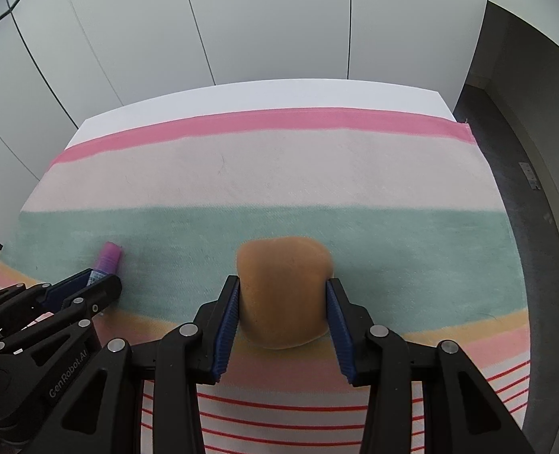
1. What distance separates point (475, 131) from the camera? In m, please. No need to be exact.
0.79 m
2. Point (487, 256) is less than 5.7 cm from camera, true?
no
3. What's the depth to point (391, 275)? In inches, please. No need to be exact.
6 in
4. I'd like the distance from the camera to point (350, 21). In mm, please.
507 mm
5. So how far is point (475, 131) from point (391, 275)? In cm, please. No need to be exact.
114 cm
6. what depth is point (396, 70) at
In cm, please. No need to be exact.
62 cm
